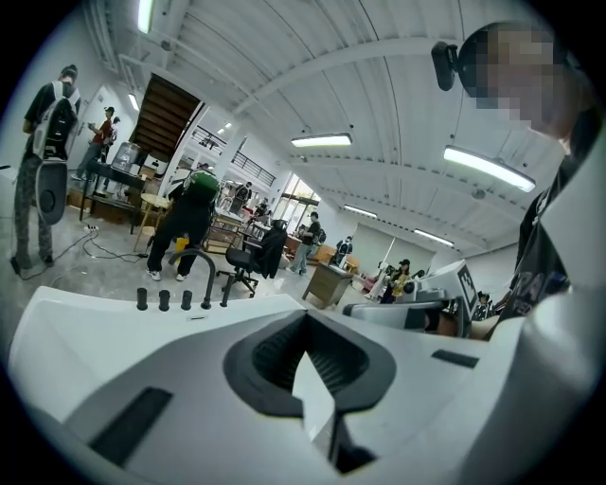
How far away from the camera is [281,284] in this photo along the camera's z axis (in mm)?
2534

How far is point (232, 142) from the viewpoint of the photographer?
2.360 meters

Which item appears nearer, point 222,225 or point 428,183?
point 428,183

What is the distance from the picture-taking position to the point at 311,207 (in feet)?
15.754

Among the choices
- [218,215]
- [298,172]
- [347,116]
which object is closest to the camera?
[347,116]

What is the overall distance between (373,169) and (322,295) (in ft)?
7.797

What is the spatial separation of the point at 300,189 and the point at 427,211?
154.18 inches

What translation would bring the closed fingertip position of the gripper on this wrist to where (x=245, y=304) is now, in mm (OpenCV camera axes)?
(-339, 308, 638)

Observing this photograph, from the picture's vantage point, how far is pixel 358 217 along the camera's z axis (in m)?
4.426

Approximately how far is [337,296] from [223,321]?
2.168 m

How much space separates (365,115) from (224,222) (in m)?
2.865

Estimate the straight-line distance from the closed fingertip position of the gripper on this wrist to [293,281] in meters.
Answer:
2.917

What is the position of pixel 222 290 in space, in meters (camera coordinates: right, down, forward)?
(-0.973, 0.584, 1.527)

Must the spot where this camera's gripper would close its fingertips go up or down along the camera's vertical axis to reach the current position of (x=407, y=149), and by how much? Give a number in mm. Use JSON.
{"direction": "up", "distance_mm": 1382}

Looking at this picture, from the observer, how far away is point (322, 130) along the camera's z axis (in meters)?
2.080

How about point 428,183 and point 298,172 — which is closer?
point 428,183

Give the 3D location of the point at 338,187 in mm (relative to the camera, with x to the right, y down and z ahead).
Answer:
(1065, -1667, 4168)

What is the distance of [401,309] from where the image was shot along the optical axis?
0.358 feet

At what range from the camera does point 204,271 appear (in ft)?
5.641

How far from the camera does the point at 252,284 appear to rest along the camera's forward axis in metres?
2.045

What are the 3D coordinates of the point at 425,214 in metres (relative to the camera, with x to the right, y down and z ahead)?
(3.115, -0.688, 2.988)

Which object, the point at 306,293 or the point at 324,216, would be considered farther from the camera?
the point at 324,216

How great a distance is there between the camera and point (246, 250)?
197.0cm

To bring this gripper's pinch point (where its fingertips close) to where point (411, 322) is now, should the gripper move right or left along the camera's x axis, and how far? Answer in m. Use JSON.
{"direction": "right", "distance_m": 0.092}

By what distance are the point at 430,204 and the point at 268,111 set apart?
146.61 inches

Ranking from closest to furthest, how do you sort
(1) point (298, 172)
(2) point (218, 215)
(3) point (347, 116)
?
1. (3) point (347, 116)
2. (2) point (218, 215)
3. (1) point (298, 172)

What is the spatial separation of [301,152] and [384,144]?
1.938 metres
